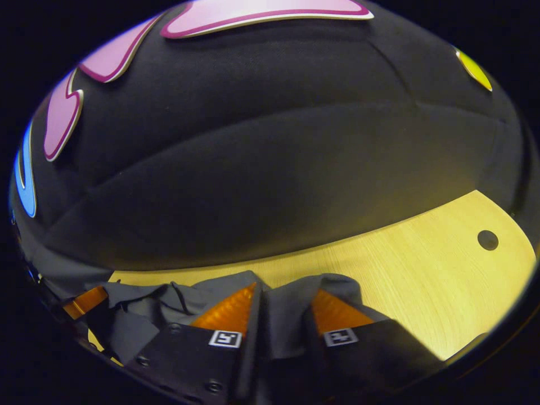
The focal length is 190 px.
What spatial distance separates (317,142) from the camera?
140 millimetres

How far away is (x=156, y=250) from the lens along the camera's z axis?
0.239 metres

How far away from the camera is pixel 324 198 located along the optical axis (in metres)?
0.186

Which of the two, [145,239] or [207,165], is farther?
[145,239]

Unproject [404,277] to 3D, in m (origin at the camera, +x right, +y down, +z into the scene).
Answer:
(0.186, 0.117, 0.177)

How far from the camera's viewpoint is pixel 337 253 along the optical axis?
26.6 cm

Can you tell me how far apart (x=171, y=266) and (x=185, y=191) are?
0.219 meters

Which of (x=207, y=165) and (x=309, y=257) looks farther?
(x=309, y=257)

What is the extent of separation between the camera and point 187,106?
0.356 feet

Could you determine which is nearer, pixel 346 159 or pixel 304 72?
pixel 304 72

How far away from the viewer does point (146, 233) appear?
205 mm

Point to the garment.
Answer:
(142, 309)

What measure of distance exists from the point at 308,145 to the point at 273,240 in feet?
0.479

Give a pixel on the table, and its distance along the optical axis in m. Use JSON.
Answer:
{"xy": [423, 270], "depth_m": 0.170}

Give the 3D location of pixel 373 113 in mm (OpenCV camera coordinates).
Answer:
(88, -89, 120)

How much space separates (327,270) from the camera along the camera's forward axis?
245mm

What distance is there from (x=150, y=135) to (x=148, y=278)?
0.408 metres

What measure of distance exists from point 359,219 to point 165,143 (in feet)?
0.790

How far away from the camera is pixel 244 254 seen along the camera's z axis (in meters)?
0.257
